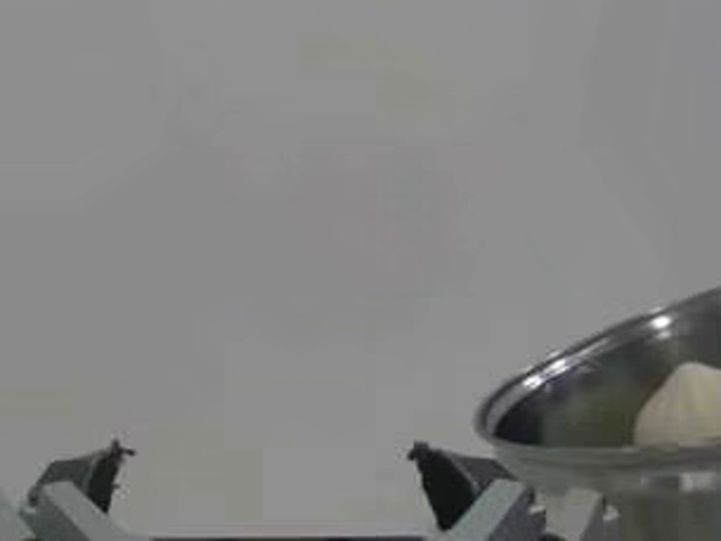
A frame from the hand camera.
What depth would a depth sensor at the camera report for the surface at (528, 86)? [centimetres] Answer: 70.1
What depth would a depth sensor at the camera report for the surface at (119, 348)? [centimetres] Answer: 62.9
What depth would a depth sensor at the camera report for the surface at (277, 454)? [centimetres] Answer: 65.8
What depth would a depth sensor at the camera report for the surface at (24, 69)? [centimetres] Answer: 61.0
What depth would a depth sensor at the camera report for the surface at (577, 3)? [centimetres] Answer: 71.0
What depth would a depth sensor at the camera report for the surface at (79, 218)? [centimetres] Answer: 62.1
